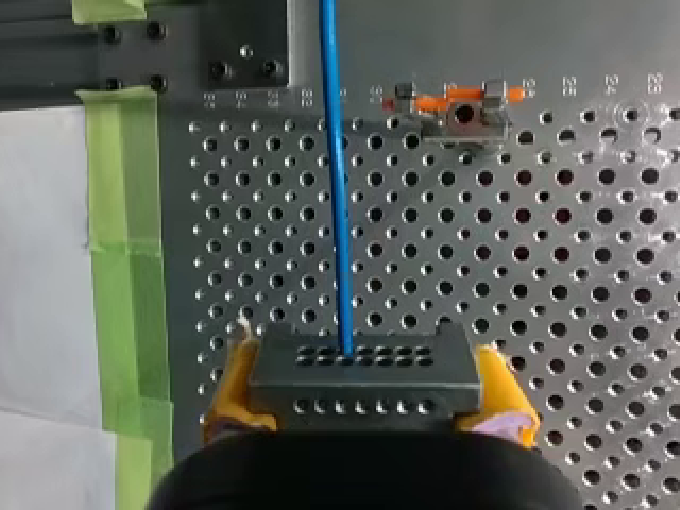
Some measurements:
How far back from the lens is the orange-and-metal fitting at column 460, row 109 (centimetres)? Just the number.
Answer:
19
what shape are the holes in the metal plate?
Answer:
Round
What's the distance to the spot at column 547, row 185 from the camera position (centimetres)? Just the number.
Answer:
33
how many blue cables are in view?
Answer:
There is one blue cable.
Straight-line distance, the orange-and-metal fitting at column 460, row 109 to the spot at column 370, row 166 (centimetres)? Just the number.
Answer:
17
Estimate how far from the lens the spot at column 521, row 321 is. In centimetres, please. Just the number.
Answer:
35
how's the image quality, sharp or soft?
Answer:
It's a bit soft and low-res, but the main parts are still easy to make out.
